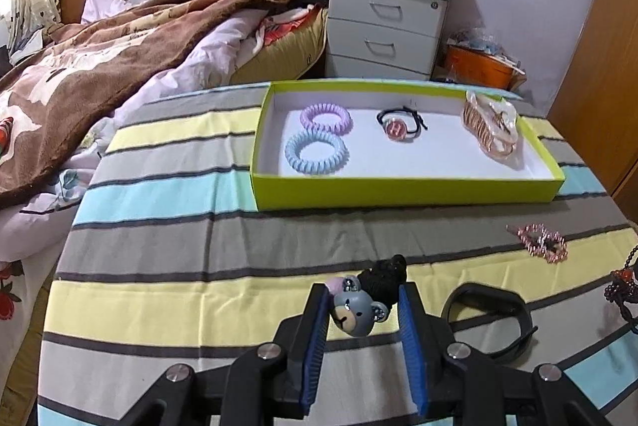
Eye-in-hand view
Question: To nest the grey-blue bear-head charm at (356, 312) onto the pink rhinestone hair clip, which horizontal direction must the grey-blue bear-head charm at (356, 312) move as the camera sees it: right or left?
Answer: right

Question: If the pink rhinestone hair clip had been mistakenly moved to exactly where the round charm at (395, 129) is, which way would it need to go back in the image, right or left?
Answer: right

